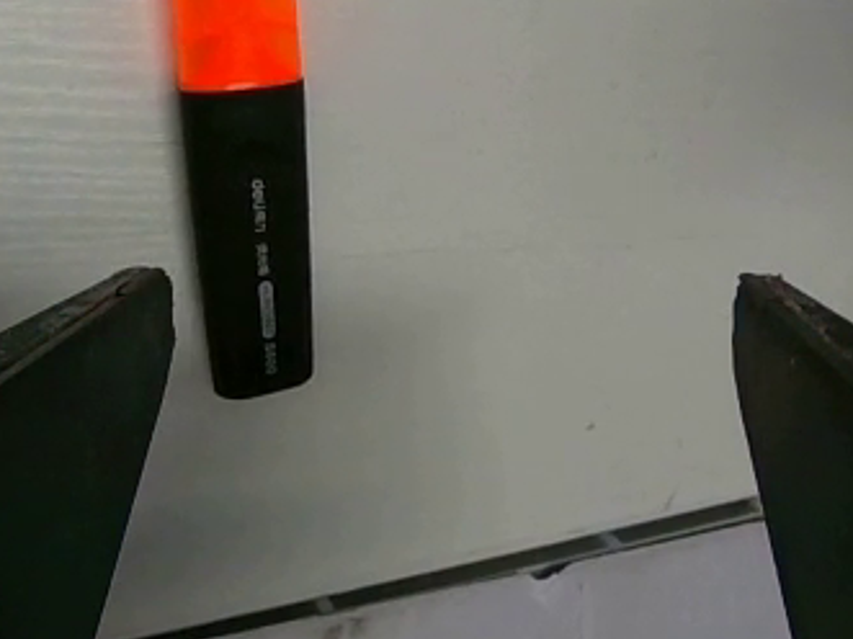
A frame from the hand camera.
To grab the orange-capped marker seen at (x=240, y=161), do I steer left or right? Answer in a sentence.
Aligning the TCP with the orange-capped marker seen at (x=240, y=161) requires a shift to the left.
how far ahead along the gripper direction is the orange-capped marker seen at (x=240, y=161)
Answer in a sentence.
Moving straight along its axis, the tool tip reaches the level of the orange-capped marker seen at (x=240, y=161) after 60 mm.
